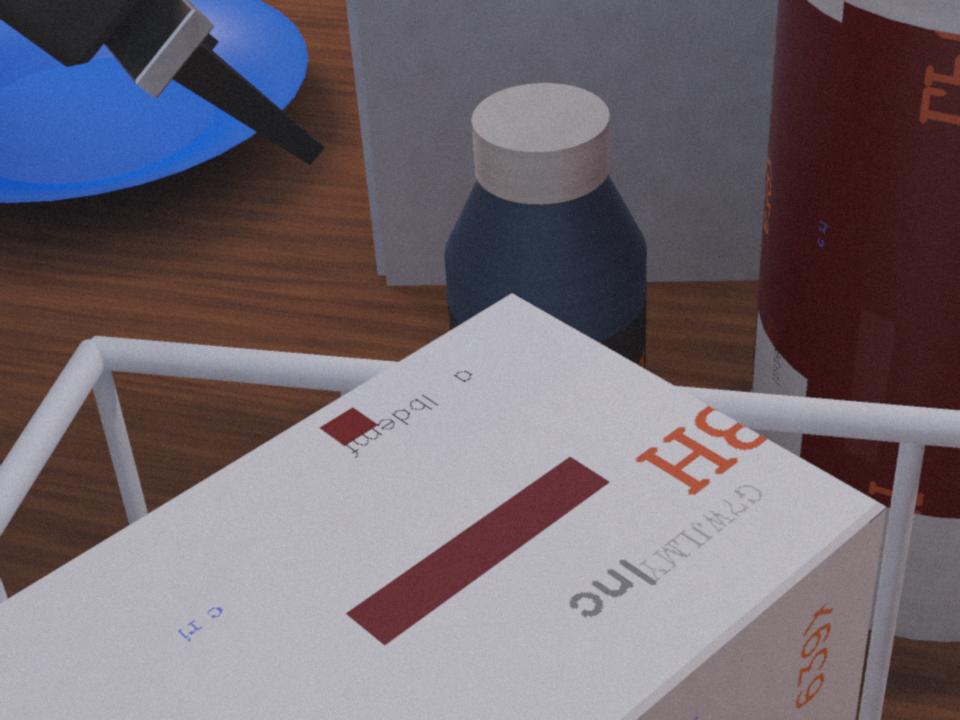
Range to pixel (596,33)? Around 17.1 inches.
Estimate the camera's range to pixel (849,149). Around 11.9 inches.
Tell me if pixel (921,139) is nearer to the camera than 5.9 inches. Nope.
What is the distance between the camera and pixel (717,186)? Around 18.2 inches.
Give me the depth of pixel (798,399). Around 9.8 inches.
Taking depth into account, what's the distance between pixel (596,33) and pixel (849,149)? Around 5.8 inches.
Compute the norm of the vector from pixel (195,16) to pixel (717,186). Around 7.7 inches.
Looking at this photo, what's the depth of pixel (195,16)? Around 12.4 inches.
